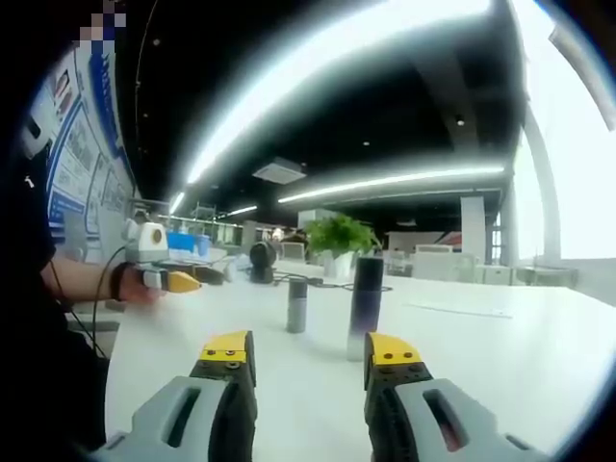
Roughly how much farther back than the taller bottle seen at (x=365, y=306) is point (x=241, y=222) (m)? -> The difference in camera distance, point (x=241, y=222) minus the taller bottle seen at (x=365, y=306), is 4.902 m.
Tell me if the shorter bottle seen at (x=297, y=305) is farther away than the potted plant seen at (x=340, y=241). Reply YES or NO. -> NO
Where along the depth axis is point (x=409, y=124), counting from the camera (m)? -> The distance between the lens and point (x=409, y=124) is 2.241 m.
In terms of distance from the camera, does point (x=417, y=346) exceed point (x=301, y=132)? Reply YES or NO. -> NO
